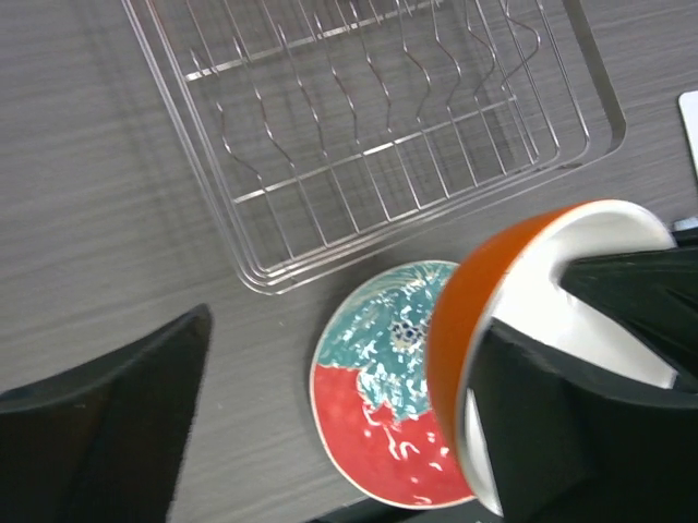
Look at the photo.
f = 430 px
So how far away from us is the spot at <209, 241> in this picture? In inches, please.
~14.6 inches.
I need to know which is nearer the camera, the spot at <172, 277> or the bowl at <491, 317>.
The bowl at <491, 317>.
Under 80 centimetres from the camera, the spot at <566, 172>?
Yes.
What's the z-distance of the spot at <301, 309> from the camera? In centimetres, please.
~38.1 centimetres.
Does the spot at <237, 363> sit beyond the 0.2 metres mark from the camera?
Yes.
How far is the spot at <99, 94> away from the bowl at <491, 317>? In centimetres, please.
~37.9 centimetres.
